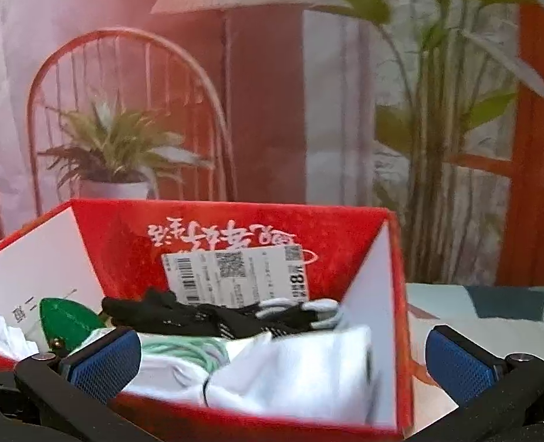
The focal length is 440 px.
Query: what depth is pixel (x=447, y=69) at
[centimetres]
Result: 49.8
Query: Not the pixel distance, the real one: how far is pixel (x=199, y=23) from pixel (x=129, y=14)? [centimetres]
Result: 12.0
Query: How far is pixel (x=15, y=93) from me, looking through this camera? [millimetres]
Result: 694
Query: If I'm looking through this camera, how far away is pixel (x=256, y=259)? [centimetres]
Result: 37.2
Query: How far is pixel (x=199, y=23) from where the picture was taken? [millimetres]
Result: 565
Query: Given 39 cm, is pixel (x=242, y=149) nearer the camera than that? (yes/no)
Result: No
